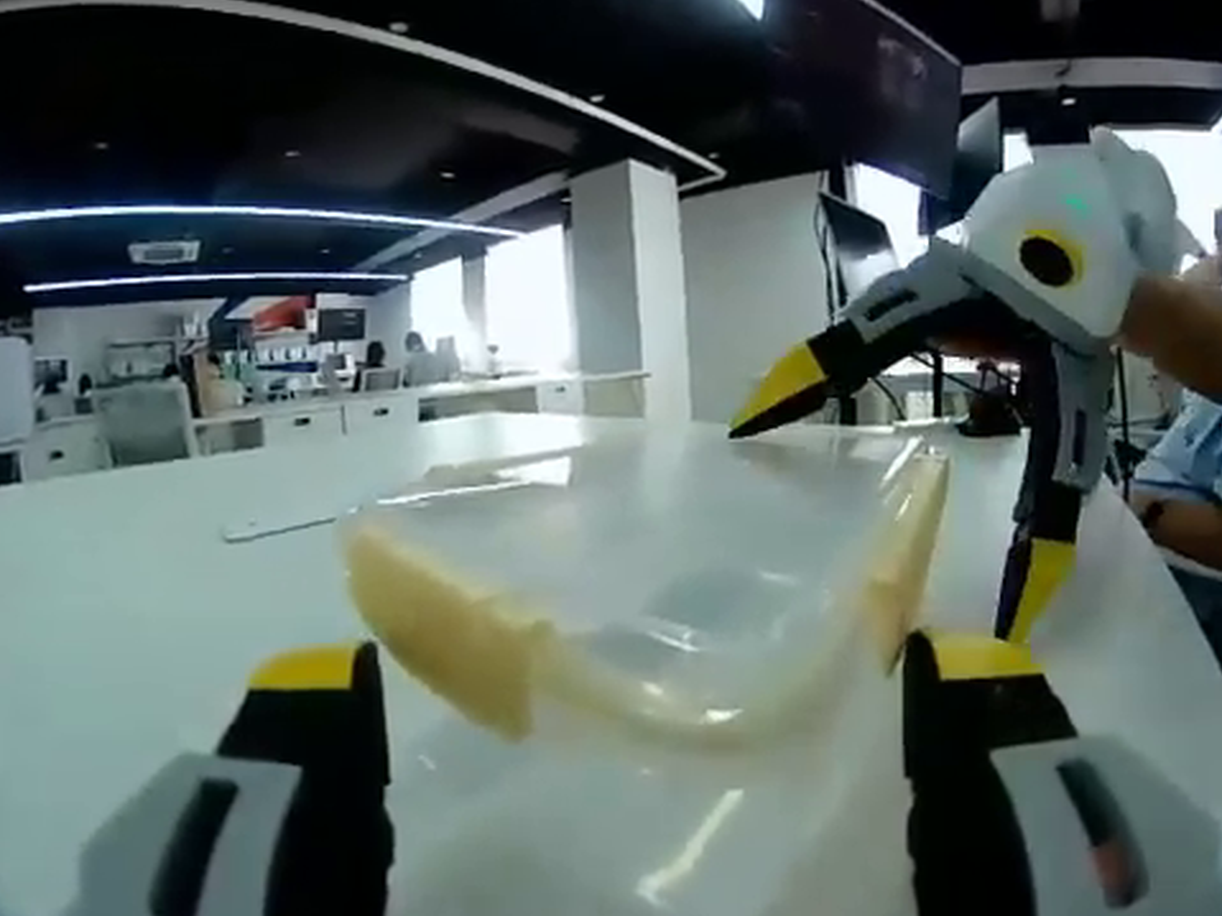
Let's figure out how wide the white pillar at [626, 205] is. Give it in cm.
Maybe 99.0 centimetres.
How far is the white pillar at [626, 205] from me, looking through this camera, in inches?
Its depth is about 171.2 inches.
